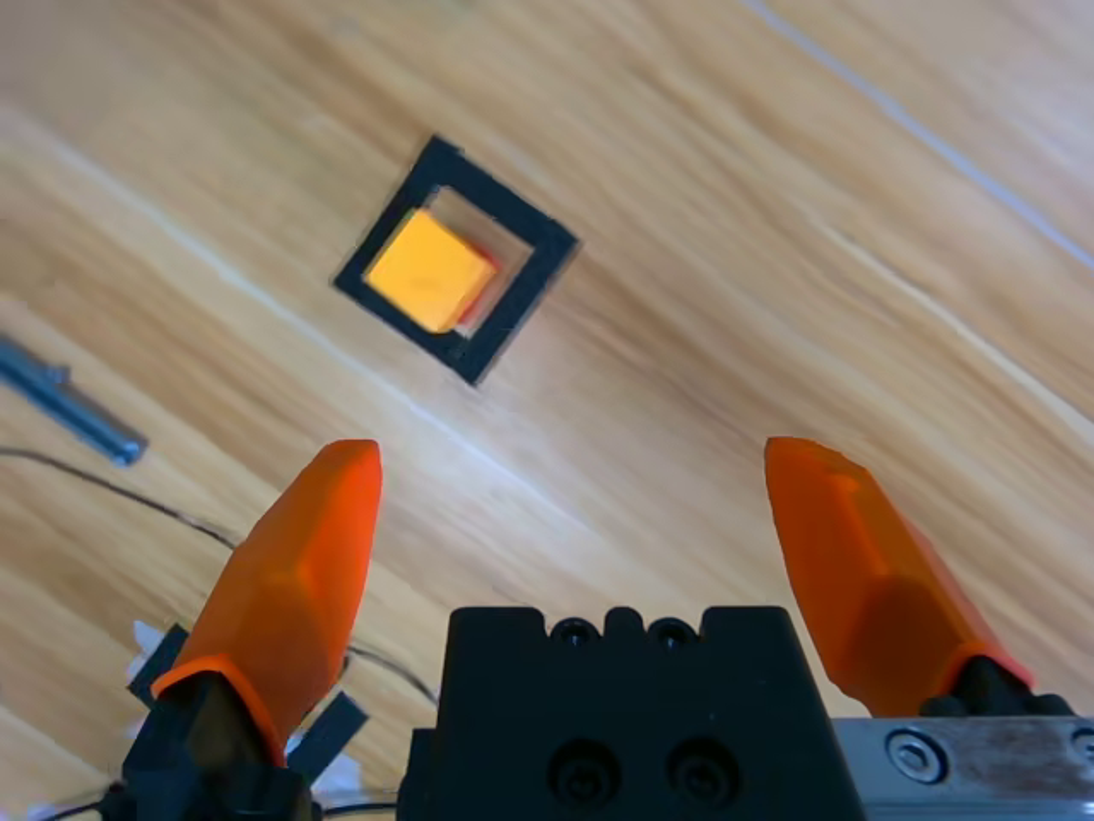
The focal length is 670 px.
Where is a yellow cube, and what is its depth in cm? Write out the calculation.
Location: (431, 272)
Endpoints: (402, 310), (459, 236)
Apparent size = sqrt((459 - 402)**2 + (310 - 236)**2) = 93 px
True size ~ 4.2 cm
Depth = focal length * true size / apparent size = 670 * 4.2 / 93 = 30.3 cm
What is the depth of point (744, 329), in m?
0.376
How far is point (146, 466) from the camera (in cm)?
39.9
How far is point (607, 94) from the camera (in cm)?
36.4
